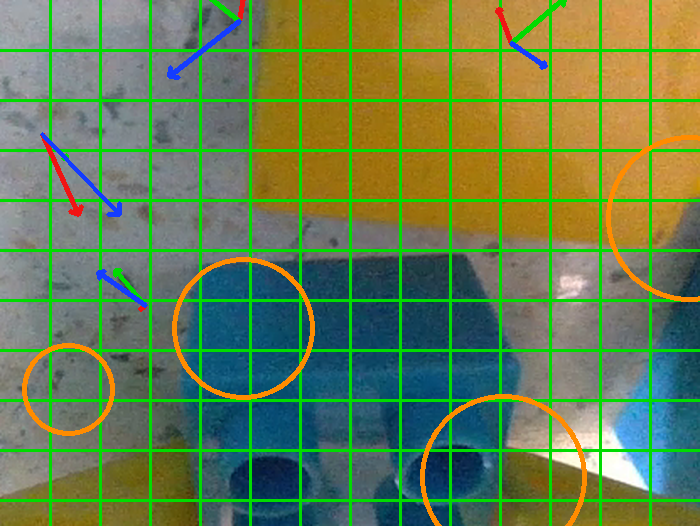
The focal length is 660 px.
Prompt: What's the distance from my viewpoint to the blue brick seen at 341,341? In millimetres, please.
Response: 64

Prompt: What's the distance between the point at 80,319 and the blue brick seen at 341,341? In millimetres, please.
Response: 33

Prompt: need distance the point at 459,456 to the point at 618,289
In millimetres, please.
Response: 31

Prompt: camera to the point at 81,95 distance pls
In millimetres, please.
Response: 62

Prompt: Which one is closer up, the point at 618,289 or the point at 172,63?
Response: point at 172,63

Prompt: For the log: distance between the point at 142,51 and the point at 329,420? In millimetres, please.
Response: 39

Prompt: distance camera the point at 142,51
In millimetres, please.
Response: 60

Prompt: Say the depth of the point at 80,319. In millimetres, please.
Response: 76

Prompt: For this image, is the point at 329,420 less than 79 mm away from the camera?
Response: Yes.

